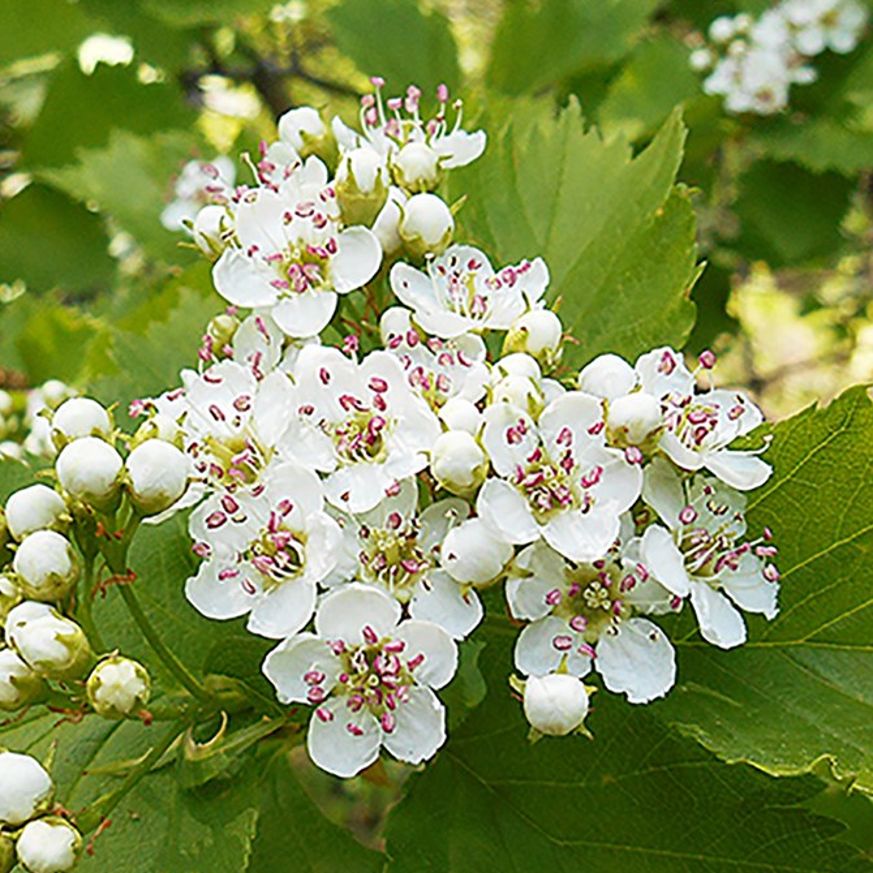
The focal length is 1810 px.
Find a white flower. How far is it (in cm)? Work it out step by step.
Location: (366, 680)
Edge pixels: (322, 600), (412, 762)
Size in the image = sqrt((412 - 322)^2 + (762 - 600)^2) = 185 px
True size ≈ 1.7 cm
Depth = focal length * true size / size in the image = 1810 * 1.7 / 185 = 16.6 cm
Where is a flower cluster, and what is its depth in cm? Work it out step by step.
Location: (439, 452)
Edge pixels: (220, 197), (653, 697)
Size in the image = sqrt((653 - 220)^2 + (697 - 197)^2) = 661 px
True size ≈ 6.2 cm
Depth = focal length * true size / size in the image = 1810 * 6.2 / 661 = 17.0 cm
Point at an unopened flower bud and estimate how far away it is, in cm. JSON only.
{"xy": [361, 186], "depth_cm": 18.1}
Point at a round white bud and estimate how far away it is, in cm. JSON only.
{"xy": [12, 787], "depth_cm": 16.0}
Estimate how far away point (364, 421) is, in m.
0.168
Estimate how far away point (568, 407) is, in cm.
16.8
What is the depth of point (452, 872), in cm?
17.9
